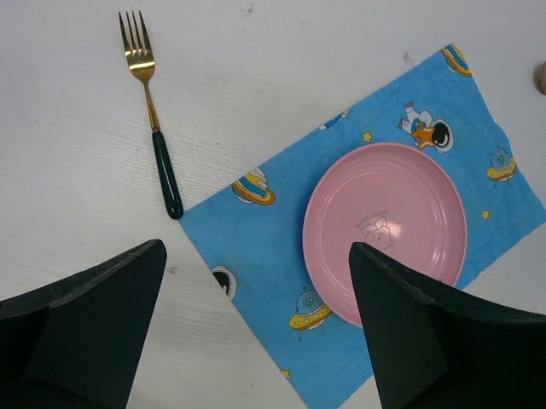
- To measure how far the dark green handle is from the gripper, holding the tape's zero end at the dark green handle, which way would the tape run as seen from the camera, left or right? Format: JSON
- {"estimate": "right"}
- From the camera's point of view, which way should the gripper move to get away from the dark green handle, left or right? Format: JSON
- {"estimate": "right"}
